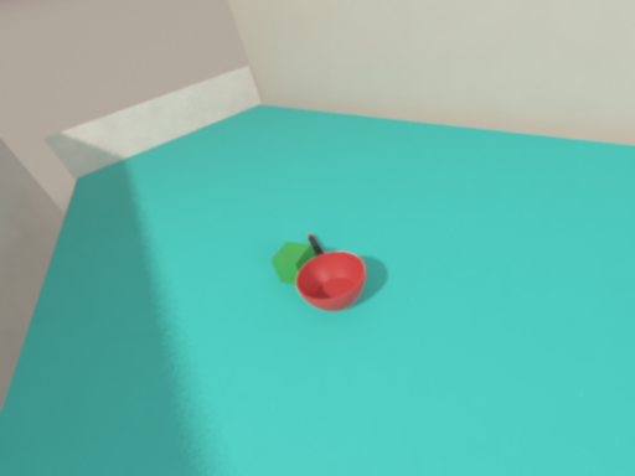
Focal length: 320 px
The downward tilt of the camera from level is 33°.
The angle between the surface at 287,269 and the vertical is 1°.
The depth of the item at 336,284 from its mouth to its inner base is 3 cm.
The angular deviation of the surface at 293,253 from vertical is 89°.
